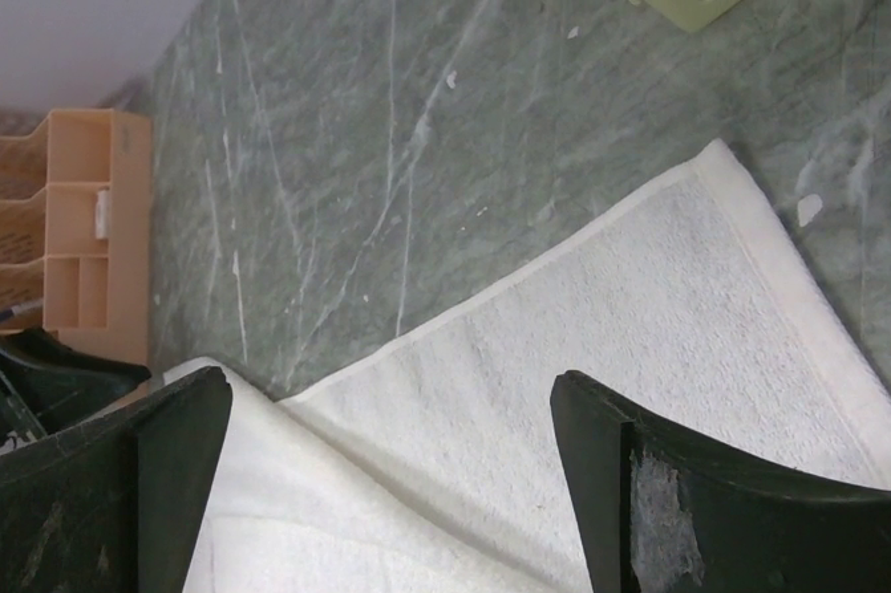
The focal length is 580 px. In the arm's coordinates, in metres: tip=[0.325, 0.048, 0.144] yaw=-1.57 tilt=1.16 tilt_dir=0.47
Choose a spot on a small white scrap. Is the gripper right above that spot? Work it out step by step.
Small white scrap: at (809, 206)
Spot straight below the gripper: (629, 374)
Gap right in the picture ≈ 0.068 m
Gap up in the picture ≈ 0.060 m
Picture right, in the arm's axes = (cos(yaw), sin(yaw)) = (cos(-1.57), sin(-1.57)) = (0.001, -1.000)
Picture up, in the arm's axes = (-sin(yaw), cos(yaw)) = (1.000, 0.001)
Move = gap right × picture right + gap up × picture up = 0.068 × (0.001, -1.000) + 0.060 × (1.000, 0.001) = (0.060, -0.068) m
New position = tip + move = (0.325, 0.048) + (0.060, -0.068) = (0.385, -0.020) m
Length of the move = √(0.060² + (-0.068)²) = 0.091 m
Lined up (within 0.02 m)? 0.091 ≥ 0.02, so no
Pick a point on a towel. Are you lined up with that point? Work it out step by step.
Towel: at (391, 524)
Spot straight below the gripper: (629, 374)
Gap right in the picture ≈ -0.123 m
Gap up in the picture ≈ -0.082 m
Picture right, in the arm's axes = (cos(yaw), sin(yaw)) = (cos(-1.57), sin(-1.57)) = (0.001, -1.000)
Picture up, in the arm's axes = (-sin(yaw), cos(yaw)) = (1.000, 0.001)
Move = gap right × picture right + gap up × picture up = -0.123 × (0.001, -1.000) + (-0.082) × (1.000, 0.001) = (-0.082, 0.123) m
New position = tip + move = (0.325, 0.048) + (-0.082, 0.123) = (0.243, 0.171) m
Length of the move = √((-0.082)² + 0.123²) = 0.148 m
Lined up (within 0.02 m)? 0.148 ≥ 0.02, so no
